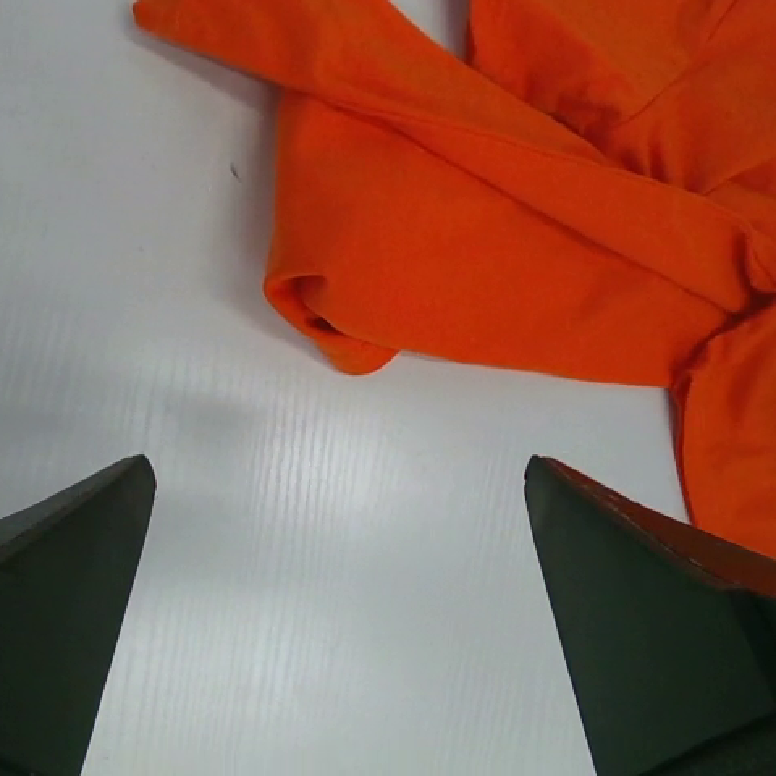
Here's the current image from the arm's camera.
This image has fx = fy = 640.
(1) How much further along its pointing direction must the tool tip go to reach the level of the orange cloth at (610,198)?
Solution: Roughly 172 millimetres
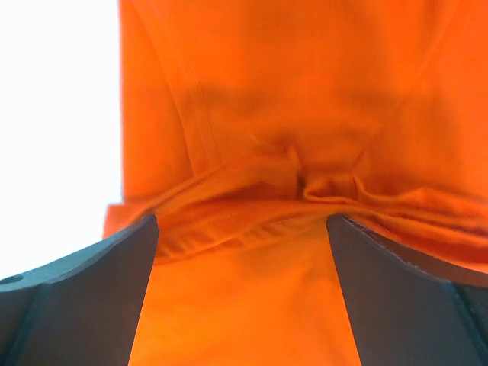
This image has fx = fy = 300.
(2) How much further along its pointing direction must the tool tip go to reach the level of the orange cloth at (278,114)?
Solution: Roughly 44 millimetres
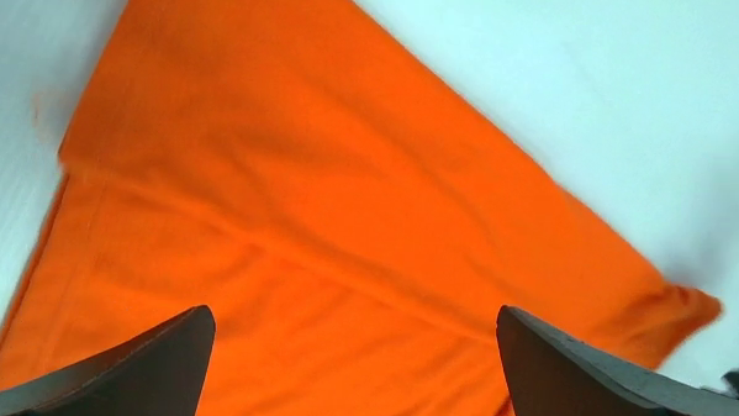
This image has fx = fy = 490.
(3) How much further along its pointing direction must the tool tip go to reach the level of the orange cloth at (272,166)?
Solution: Roughly 96 millimetres
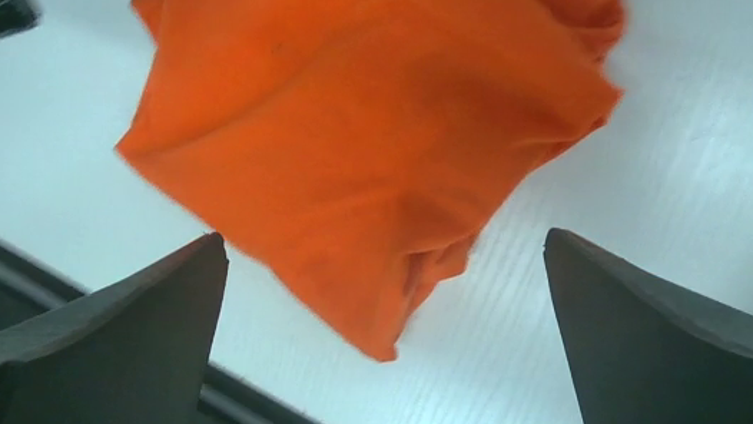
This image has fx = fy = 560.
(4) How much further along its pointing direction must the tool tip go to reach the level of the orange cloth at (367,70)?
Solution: Roughly 105 millimetres
